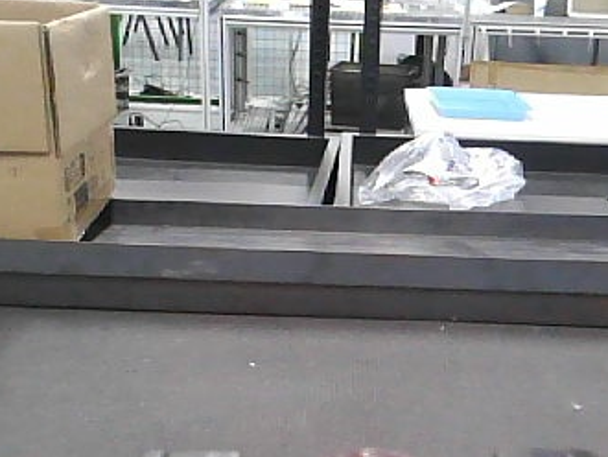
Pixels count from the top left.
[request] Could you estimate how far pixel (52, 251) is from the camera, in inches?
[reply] 37.0 in
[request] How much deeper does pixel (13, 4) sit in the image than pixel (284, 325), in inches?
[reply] 7.4 in
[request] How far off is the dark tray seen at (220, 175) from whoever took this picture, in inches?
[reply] 67.2 in
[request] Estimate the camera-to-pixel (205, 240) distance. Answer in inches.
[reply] 42.5 in
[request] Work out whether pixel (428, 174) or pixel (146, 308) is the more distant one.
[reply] pixel (428, 174)
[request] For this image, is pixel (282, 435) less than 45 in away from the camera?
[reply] yes
